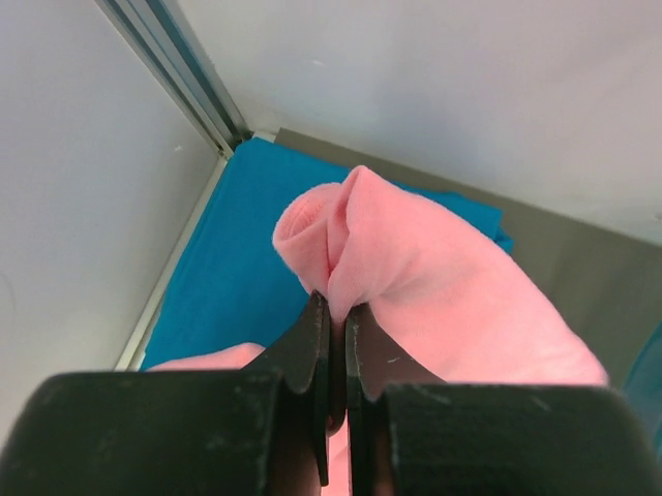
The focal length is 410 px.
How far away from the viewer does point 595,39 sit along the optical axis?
0.175 meters

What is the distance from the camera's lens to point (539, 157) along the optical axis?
10.27 inches

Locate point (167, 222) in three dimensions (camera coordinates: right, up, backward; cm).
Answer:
(-15.0, 2.3, -35.6)

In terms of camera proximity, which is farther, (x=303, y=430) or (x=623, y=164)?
(x=623, y=164)

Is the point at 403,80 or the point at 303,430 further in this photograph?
the point at 403,80

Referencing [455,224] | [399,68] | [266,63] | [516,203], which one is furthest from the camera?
[516,203]

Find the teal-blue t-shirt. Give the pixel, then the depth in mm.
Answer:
(243, 274), 306 mm

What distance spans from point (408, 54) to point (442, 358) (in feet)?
0.537

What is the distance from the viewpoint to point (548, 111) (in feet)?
0.728

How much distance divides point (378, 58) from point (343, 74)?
32 mm

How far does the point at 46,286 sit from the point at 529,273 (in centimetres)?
33.7

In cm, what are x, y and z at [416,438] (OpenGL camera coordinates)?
(0.6, -1.5, -3.1)

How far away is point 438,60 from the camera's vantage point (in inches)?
8.62

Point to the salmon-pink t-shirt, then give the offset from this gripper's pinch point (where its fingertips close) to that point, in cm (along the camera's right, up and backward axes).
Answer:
(445,279), offset (4.3, 0.7, -1.6)

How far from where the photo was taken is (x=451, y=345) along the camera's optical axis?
170mm

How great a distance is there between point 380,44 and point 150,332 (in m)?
0.302

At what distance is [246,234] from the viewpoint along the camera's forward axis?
12.38 inches

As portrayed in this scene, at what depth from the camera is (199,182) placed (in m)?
0.379

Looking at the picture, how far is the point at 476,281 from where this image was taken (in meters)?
0.171
